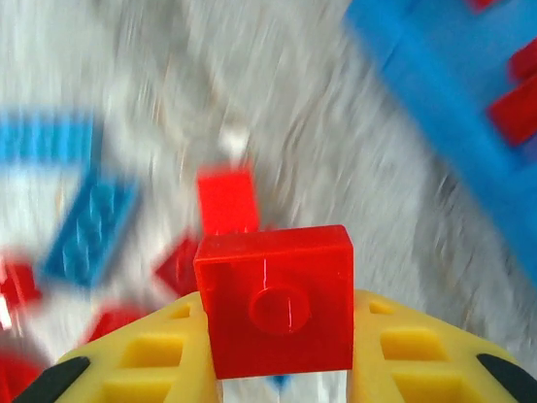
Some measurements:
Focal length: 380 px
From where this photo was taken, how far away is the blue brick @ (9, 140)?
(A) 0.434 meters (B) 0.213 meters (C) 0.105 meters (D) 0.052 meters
B
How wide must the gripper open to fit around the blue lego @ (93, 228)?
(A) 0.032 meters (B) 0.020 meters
A
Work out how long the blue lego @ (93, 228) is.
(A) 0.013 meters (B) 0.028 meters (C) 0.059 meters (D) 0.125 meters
C
